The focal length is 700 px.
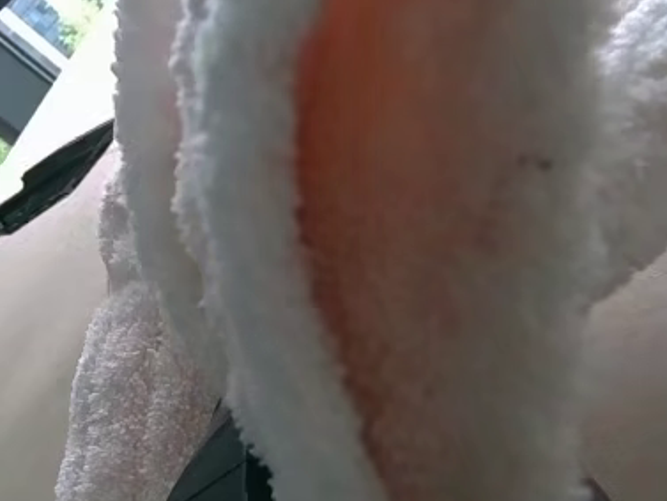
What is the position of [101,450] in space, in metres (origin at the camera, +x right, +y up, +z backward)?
(-0.036, -0.032, -0.105)

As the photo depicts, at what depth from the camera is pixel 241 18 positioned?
56 millimetres

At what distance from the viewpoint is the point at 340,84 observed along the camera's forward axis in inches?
2.44

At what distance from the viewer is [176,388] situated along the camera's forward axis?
105mm

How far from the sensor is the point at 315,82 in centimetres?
6.1

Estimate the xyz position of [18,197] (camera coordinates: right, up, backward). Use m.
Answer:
(-0.129, 0.022, -0.278)

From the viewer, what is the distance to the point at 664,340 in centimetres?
11.4

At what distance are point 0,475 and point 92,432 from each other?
0.613ft

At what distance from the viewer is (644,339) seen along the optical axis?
0.116 metres

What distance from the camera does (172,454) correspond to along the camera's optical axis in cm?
10.1

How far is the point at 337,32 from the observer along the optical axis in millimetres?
60

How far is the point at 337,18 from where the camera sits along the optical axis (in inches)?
2.36

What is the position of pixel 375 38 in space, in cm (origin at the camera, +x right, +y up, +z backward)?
(0.4, 1.8, -6.1)
